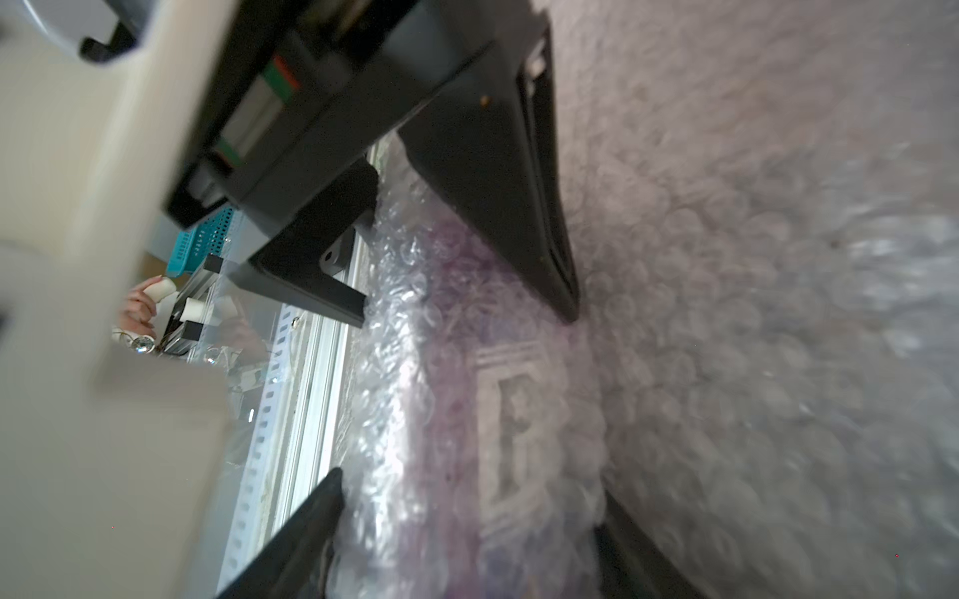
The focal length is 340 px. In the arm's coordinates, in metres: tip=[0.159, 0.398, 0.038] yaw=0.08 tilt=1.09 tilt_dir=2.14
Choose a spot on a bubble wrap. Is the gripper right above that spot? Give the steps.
Bubble wrap: at (760, 132)
Spot straight below the gripper: (462, 486)
Gap right in the picture ≈ 0.088 m
Gap up in the picture ≈ 0.080 m
Picture right, in the arm's axes = (cos(yaw), sin(yaw)) = (cos(0.08), sin(0.08)) = (0.997, 0.080)
Picture up, in the arm's axes = (-sin(yaw), cos(yaw)) = (-0.080, 0.997)
Move = gap right · picture right + gap up · picture up = 0.088 · (0.997, 0.080) + 0.080 · (-0.080, 0.997) = (0.081, 0.087) m
Target = tip + move = (0.159, 0.398) + (0.081, 0.087) = (0.240, 0.485) m
Distance to move = √(0.081² + 0.087²) = 0.119 m
Lined up (within 0.02 m)? 0.119 ≥ 0.02, so no
